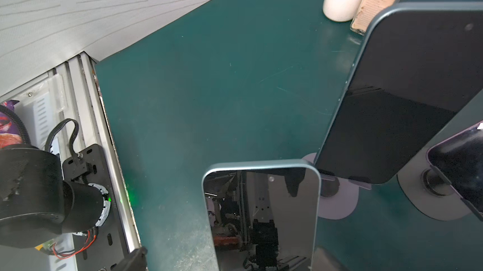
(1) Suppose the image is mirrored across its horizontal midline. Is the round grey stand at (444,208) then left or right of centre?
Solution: Right.
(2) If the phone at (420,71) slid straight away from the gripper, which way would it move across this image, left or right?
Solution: Right.
